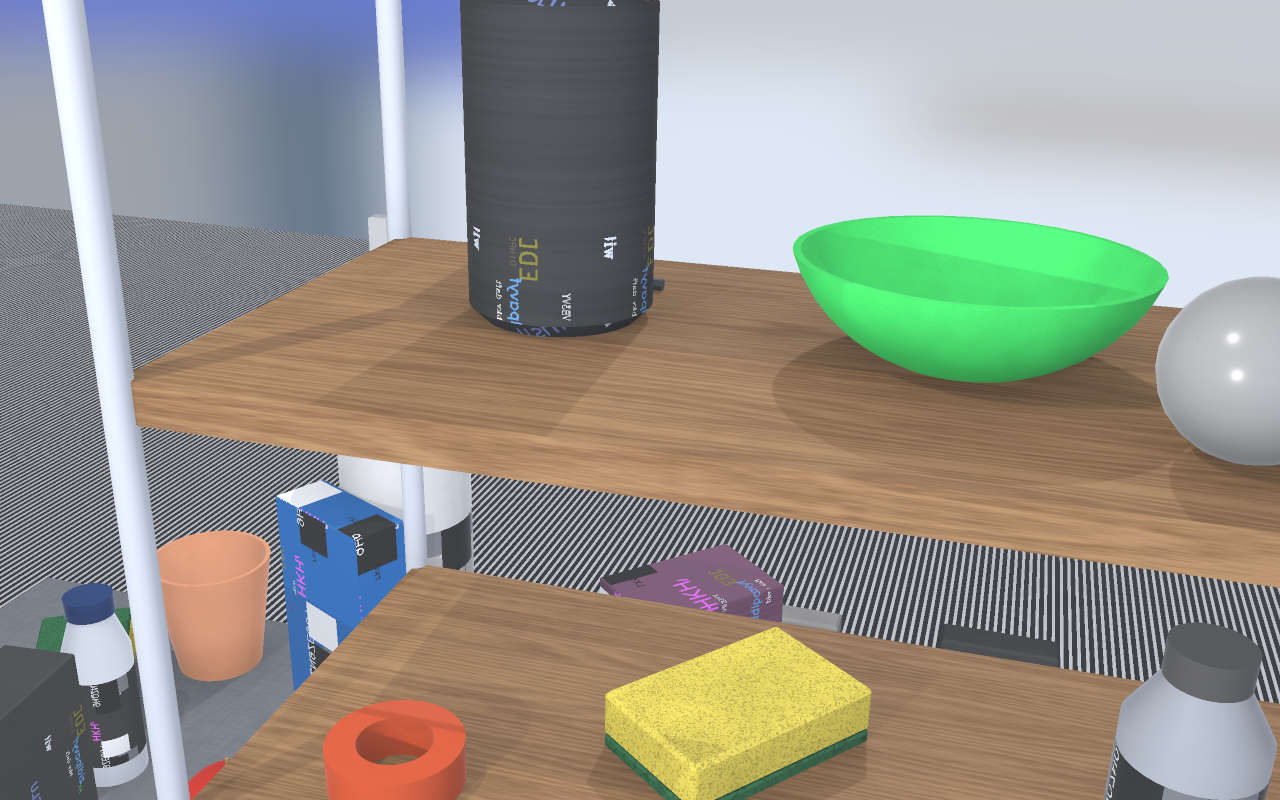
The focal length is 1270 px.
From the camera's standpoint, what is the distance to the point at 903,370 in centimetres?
46.2

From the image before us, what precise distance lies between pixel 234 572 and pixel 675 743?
1.894ft

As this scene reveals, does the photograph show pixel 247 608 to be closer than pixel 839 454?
No

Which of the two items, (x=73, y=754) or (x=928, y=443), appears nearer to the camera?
(x=928, y=443)

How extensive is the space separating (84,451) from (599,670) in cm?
326.0

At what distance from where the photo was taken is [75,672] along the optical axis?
644mm

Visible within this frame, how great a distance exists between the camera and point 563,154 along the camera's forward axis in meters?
0.459

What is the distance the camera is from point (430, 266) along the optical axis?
0.583 metres

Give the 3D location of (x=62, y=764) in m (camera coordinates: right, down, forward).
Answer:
(-0.292, 0.184, 0.640)

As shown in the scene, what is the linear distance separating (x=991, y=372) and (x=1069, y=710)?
228mm

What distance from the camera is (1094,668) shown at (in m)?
2.578

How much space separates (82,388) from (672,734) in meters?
3.852

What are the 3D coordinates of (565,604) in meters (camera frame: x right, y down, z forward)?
(-0.039, 0.107, 0.663)

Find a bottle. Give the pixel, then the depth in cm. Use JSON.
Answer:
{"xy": [1195, 724], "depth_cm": 42.6}

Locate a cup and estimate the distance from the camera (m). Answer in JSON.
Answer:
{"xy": [217, 611], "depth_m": 0.914}

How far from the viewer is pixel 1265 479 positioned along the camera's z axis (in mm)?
378

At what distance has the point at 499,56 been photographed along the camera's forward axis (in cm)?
45.2

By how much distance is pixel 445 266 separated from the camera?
58.3cm

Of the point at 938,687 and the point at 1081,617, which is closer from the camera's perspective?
the point at 938,687
